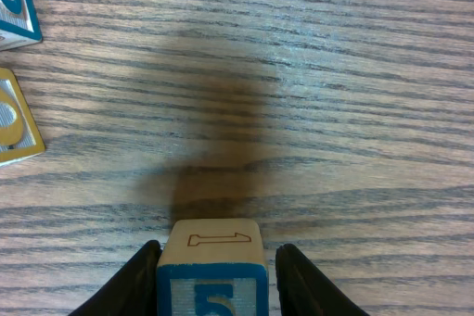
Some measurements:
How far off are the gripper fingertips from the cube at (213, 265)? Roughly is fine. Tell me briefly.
Something like 2 cm.
